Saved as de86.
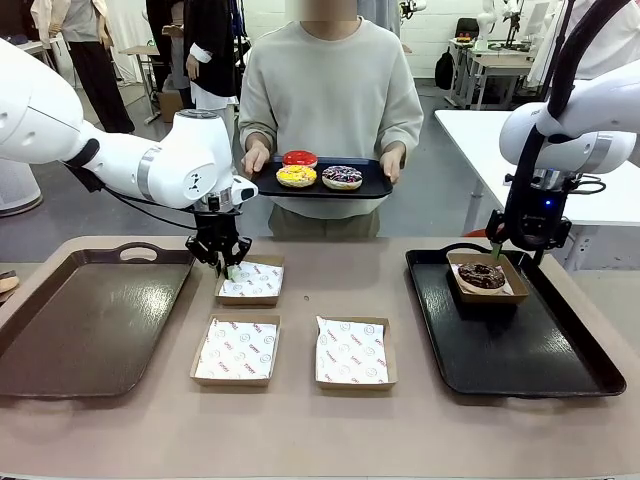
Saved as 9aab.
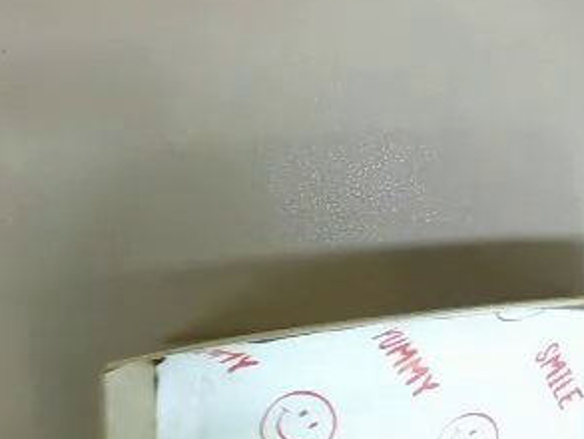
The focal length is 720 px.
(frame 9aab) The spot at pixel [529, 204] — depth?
Roughly 0.177 m.
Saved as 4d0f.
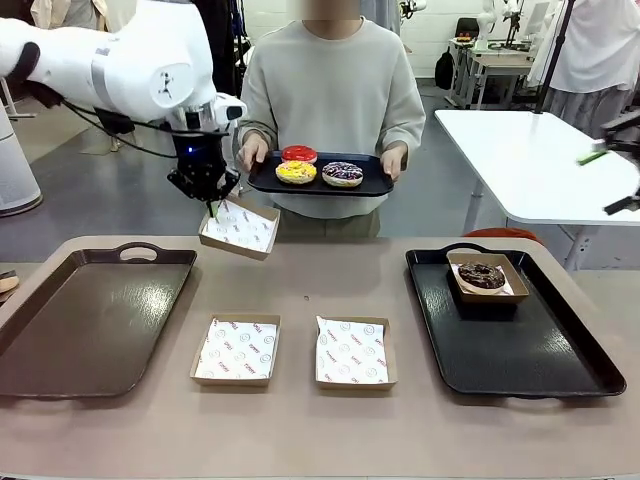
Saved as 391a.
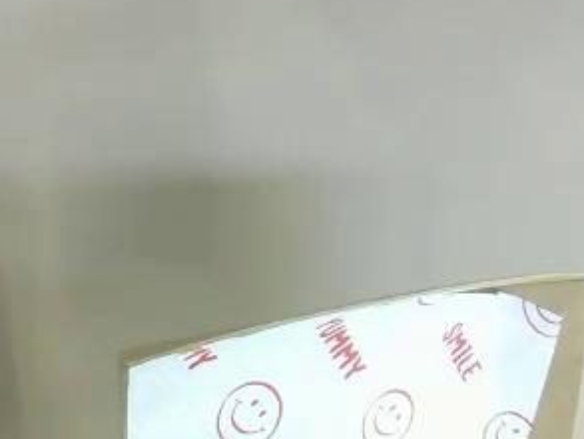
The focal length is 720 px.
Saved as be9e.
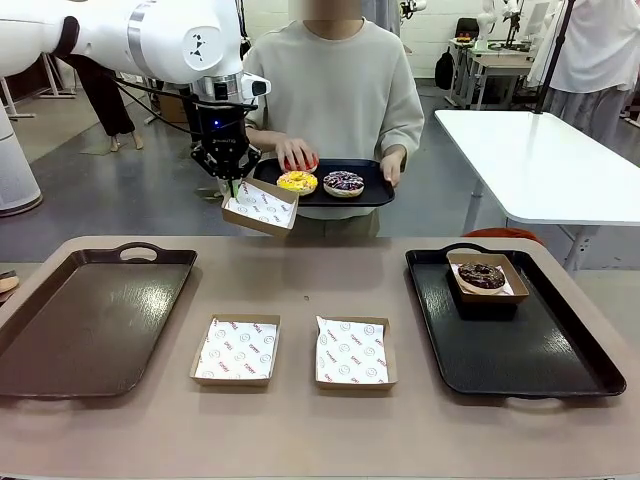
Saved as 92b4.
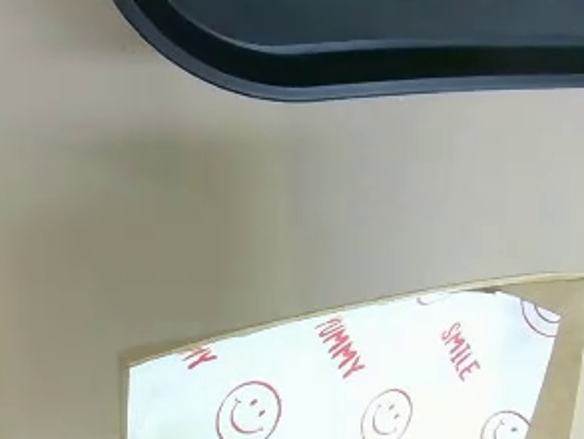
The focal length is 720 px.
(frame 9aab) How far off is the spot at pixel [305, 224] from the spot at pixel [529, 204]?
My estimate is 0.059 m.
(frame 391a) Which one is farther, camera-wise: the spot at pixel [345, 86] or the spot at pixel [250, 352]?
I'd go with the spot at pixel [345, 86].
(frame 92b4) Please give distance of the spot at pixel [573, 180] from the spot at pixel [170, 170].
Just about 0.231 m.
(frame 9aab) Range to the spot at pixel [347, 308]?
Estimated at 0.168 m.
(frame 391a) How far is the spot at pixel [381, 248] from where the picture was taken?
Looks like 0.349 m.
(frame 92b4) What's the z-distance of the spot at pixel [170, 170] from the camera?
Roughly 0.346 m.
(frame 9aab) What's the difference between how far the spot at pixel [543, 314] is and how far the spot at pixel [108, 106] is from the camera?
Close to 0.024 m.
